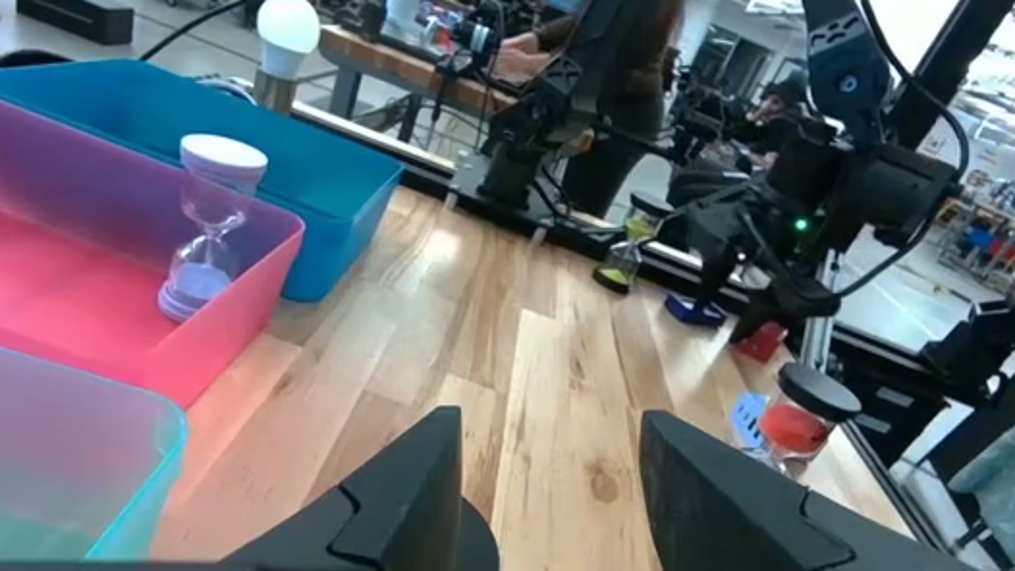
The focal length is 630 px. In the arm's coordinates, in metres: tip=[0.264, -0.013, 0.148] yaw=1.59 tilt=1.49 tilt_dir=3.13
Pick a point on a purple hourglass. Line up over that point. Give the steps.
Purple hourglass: pixel (211, 228)
Spot straight below the gripper: below the image
Offset right in the image ~ -0.149 m
Offset up in the image ~ 0.258 m
Image right, in the arm's axes = (cos(yaw), sin(yaw)) = (cos(1.59), sin(1.59)) = (-0.019, 1.000)
Image up, in the arm's axes = (-sin(yaw), cos(yaw)) = (-1.000, -0.019)
Move = offset right * image right + offset up * image up = -0.149 * (-0.019, 1.000) + 0.258 * (-1.000, -0.019) = (-0.255, -0.154) m
Target = tip + move = (0.264, -0.013) + (-0.255, -0.154) = (0.009, -0.167) m
Distance to move = sqrt((-0.255)**2 + (-0.154)**2) = 0.298 m
Lined up before moving (within 0.02 m)? 0.298 >= 0.02, so no
